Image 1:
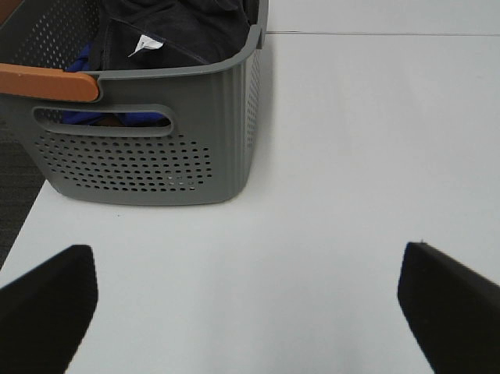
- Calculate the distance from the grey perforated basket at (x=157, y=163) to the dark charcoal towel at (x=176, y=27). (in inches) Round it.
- 9 inches
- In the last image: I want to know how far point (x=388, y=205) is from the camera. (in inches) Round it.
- 18 inches
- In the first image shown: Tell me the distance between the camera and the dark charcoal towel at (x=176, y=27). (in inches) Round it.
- 20 inches
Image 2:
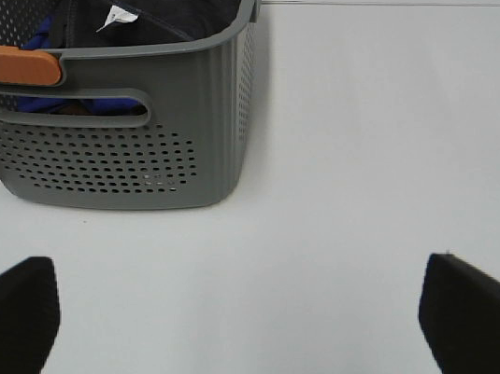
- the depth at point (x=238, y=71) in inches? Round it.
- 14 inches
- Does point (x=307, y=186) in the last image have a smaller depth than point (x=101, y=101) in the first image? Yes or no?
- no
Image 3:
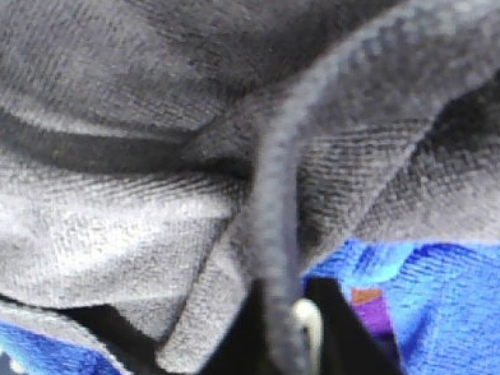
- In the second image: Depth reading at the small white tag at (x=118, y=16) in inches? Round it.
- 17 inches
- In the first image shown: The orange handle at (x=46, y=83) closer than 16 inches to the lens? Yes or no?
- yes
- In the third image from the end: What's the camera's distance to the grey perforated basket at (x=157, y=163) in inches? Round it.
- 15 inches
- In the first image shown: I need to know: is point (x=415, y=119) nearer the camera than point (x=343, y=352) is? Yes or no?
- no
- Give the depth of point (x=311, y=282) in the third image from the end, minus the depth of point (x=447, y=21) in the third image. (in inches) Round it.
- 12 inches
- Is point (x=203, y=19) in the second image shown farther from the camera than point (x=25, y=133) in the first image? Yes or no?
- yes
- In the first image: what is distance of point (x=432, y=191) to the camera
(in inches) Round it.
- 18 inches
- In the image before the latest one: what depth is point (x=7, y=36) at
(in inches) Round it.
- 19 inches
